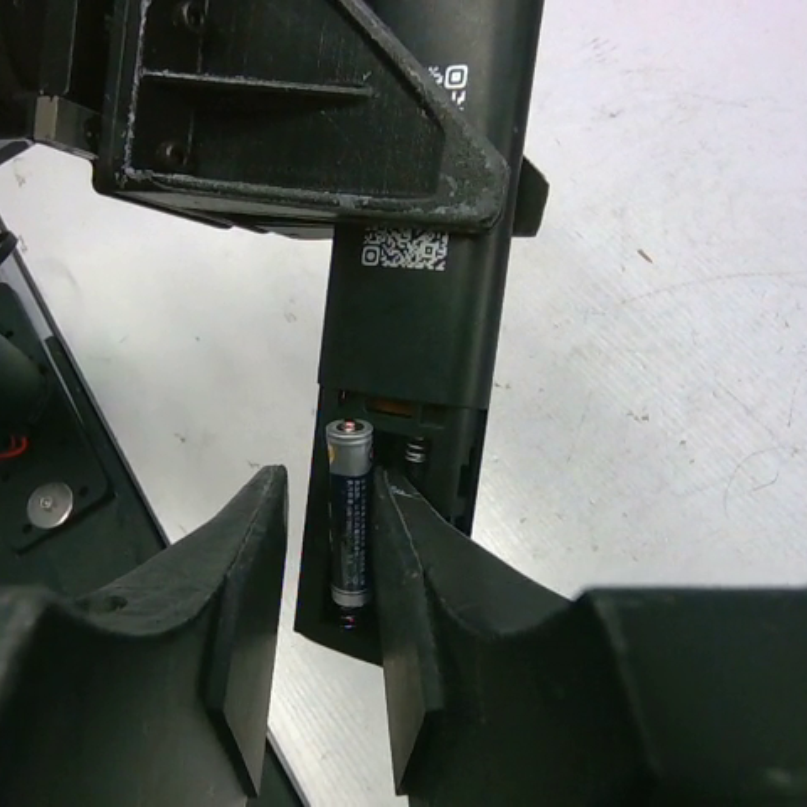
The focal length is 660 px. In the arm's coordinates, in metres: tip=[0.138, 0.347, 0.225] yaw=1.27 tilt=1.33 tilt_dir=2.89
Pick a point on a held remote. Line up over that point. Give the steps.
Held remote: pixel (421, 321)
Where the gripper would land: (328, 484)
Error right in the image ≈ 0.024 m
Error up in the image ≈ 0.025 m
Image right, in the arm's axes = (cos(yaw), sin(yaw)) = (cos(1.27), sin(1.27)) = (0.296, 0.955)
Image up, in the arm's axes = (-sin(yaw), cos(yaw)) = (-0.955, 0.296)
Move = error right · image right + error up · image up = 0.024 · (0.296, 0.955) + 0.025 · (-0.955, 0.296) = (-0.017, 0.030) m
Target = tip + move = (0.138, 0.347) + (-0.017, 0.030) = (0.121, 0.377) m
Distance to move = √((-0.017)² + 0.030²) = 0.034 m
Lined up already (within 0.02 m)? 0.034 ≥ 0.02, so no
